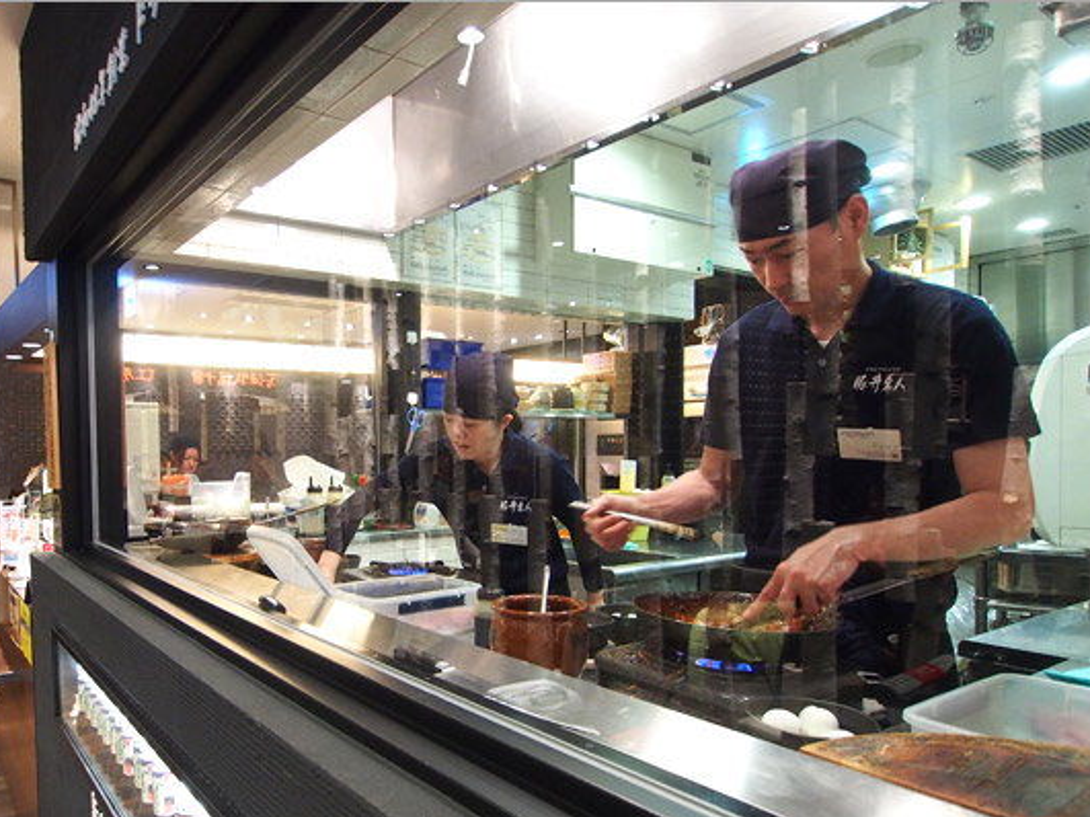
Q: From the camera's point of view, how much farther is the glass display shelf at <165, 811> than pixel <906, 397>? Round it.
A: 0.3 metres
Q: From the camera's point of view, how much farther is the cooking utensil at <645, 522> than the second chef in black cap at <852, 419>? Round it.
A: 0.3 metres
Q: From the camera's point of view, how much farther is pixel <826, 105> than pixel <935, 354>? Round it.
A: 0.6 metres
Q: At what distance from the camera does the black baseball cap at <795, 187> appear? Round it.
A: 1.4 metres
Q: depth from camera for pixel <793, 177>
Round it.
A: 1.4 metres
